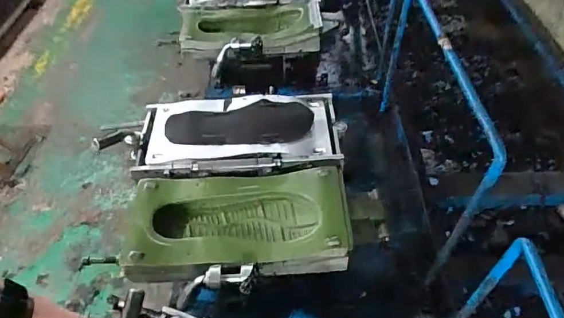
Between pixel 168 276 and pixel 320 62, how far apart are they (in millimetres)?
860

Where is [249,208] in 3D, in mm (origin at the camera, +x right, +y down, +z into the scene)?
(-62, 92, 798)

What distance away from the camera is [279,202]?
0.767 m

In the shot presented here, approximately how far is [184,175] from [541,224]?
5.019ft

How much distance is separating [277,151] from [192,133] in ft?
0.623

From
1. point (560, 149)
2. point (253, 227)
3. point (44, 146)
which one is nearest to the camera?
point (253, 227)

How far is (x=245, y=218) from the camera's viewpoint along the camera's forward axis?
30.18 inches

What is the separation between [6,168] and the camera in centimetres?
215.1

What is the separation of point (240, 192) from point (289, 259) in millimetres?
173

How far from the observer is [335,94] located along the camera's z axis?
1212 millimetres

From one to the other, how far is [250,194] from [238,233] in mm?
77

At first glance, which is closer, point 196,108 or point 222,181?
point 222,181

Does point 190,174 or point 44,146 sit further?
point 44,146

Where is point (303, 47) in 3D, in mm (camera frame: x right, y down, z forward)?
(56, -290, 1110)

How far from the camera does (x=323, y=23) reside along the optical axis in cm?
114.7

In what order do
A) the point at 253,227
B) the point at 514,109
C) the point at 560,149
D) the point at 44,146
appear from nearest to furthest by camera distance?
1. the point at 253,227
2. the point at 560,149
3. the point at 514,109
4. the point at 44,146

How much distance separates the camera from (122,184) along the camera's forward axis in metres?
1.981

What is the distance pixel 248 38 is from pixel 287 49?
103 millimetres

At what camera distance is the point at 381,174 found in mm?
1072

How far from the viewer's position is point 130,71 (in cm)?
258.1

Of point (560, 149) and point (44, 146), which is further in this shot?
point (44, 146)

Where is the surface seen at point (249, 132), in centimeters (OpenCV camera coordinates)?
(-6.6, -5.3, 84.9)

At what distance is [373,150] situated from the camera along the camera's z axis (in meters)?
1.127
